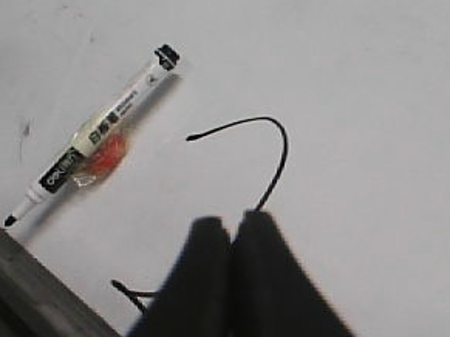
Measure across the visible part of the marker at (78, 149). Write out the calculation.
Actual size ≈ 13.8 cm
Opposite edges: (8, 226), (171, 49)
Size in pixels = √((171 − 8)² + (226 − 49)²) = 241 px
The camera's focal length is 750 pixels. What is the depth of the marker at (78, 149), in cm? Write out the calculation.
Distance from the camera = focal length × actual size ÷ size in pixels = 750 × 13.8 ÷ 241 = 42.9 cm
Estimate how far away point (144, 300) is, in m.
0.381
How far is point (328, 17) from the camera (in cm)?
41.8
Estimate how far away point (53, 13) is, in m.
0.552
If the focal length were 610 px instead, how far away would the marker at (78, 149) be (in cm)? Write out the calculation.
Distance from the camera = focal length × actual size ÷ size in pixels = 610 × 13.8 ÷ 241 = 34.9 cm
